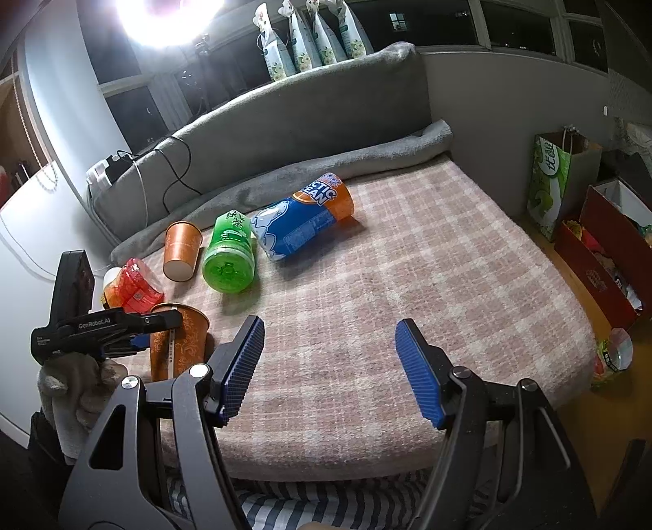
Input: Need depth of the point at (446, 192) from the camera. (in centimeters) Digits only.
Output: 31.5
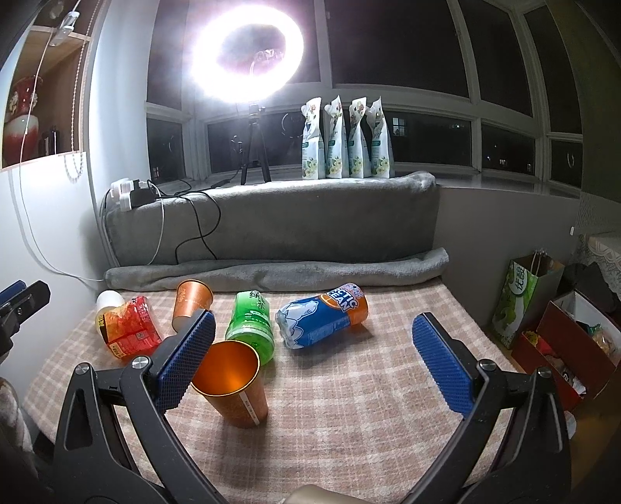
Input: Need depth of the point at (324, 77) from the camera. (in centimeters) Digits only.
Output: 100.3
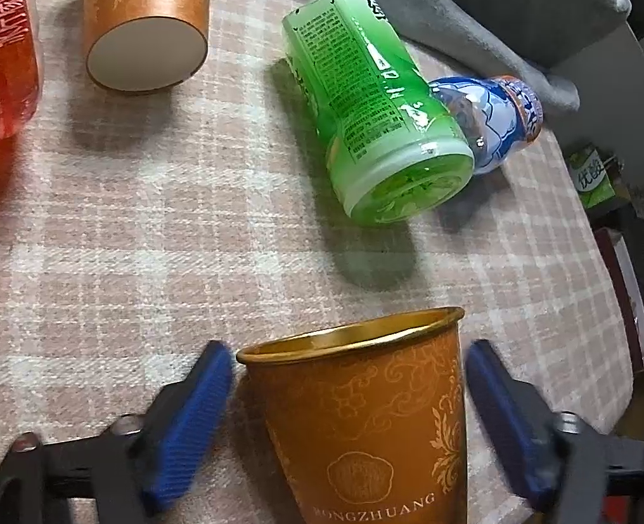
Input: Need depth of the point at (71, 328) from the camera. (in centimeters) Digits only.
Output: 11.1
